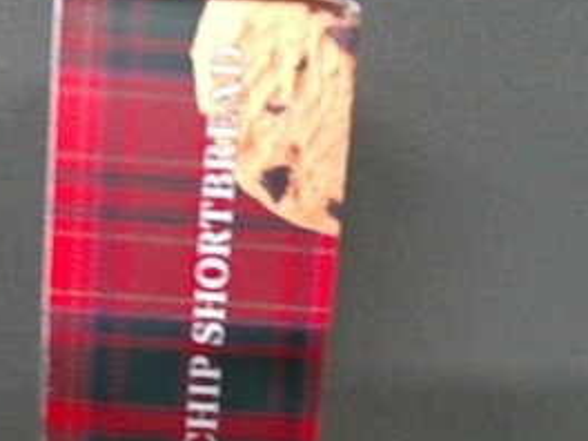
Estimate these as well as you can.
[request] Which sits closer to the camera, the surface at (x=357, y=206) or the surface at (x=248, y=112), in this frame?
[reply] the surface at (x=248, y=112)
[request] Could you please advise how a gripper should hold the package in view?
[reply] Grip it gently by its opposite sides so that the packaging and its contents aren't crushed.
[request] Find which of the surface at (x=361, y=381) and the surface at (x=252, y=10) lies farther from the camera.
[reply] the surface at (x=361, y=381)
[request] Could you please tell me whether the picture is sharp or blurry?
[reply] The picture is rather soft and slightly blurry, though the large lettering can still be read.
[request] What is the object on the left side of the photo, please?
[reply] A tartan shortbread box
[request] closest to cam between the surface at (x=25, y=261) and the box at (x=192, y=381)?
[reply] the box at (x=192, y=381)
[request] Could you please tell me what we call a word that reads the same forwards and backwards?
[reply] A palindrome
